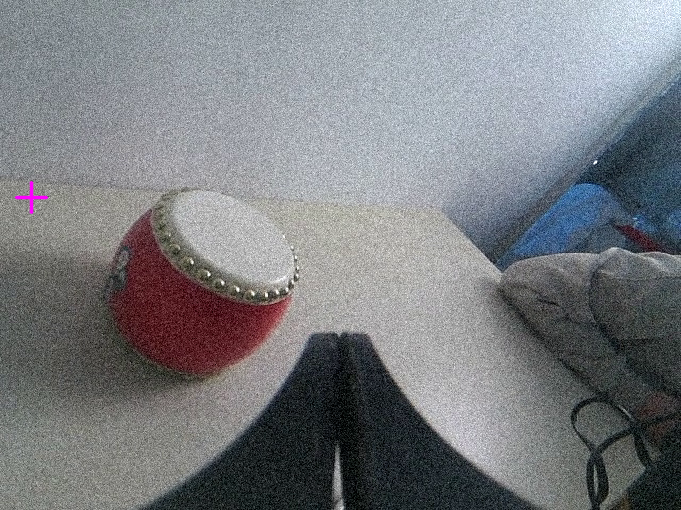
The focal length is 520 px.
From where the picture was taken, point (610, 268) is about 86.4 centimeters away.
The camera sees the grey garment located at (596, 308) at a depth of 86.1 centimeters.
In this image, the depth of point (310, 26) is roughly 55.0 centimeters.
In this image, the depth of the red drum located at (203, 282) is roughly 36.2 centimeters.
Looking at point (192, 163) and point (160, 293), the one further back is point (192, 163).
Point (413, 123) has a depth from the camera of 82.4 centimeters.
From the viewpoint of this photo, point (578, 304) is 86.4 centimeters away.
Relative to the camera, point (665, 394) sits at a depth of 83.3 centimeters.
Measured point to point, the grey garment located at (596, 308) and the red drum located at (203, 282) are 72.2 centimeters apart.
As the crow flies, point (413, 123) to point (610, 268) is 40.1 centimeters.
